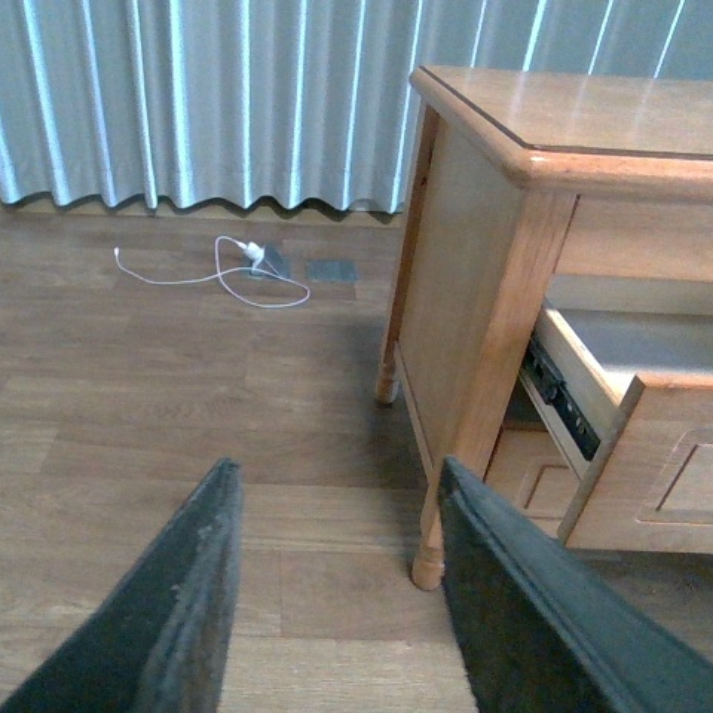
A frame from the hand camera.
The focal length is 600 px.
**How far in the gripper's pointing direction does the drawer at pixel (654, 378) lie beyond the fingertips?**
About 0.213 meters along the axis.

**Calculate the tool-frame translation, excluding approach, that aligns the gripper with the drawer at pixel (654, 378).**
The gripper should go 0.212 meters right and 0.110 meters down.

